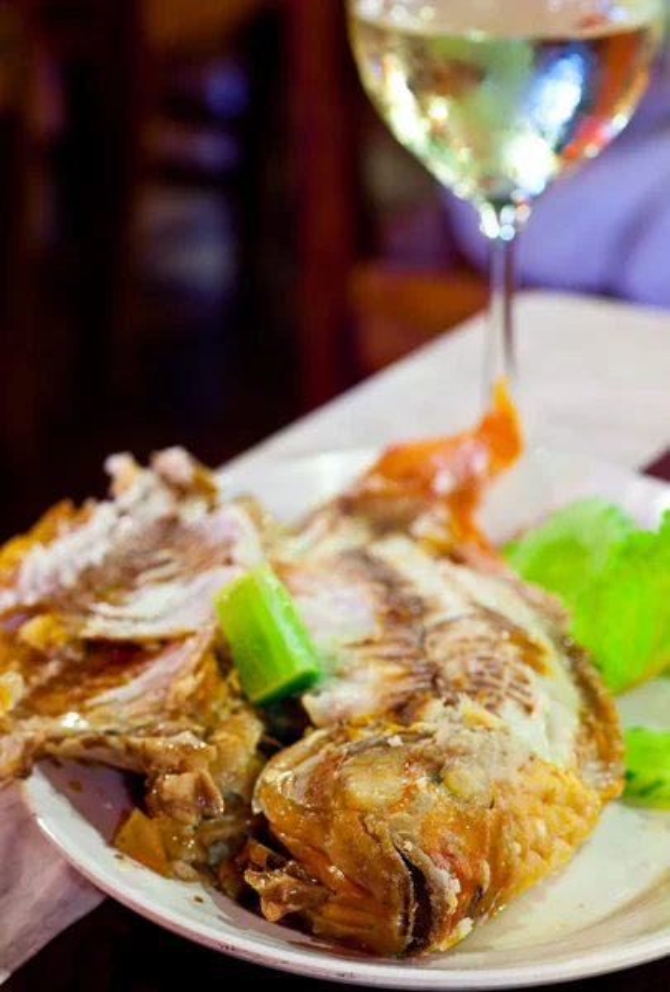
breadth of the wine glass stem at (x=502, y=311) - 0.7 cm
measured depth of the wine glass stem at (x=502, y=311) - 58.8 cm
